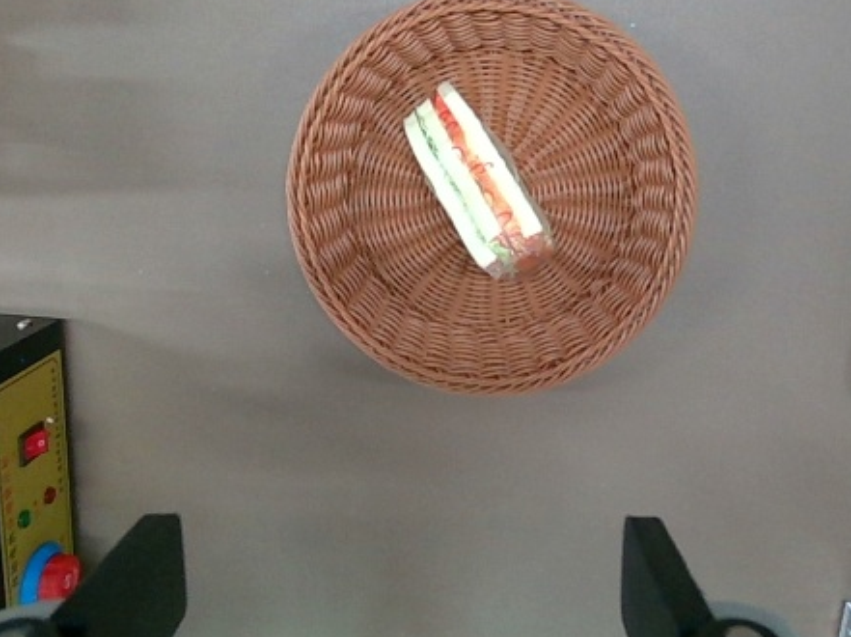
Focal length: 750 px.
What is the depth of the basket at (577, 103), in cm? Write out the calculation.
Actual span ~ 29.0 cm
Edge pixels: (288, 190), (695, 190)
Span in pixels = 695 - 288 = 407 px
Distance from the camera = focal length * actual span / span in pixels = 750 * 29.0 / 407 = 53.4 cm
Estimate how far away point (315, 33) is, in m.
0.565
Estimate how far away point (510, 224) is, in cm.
47.1
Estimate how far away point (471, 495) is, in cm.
65.5
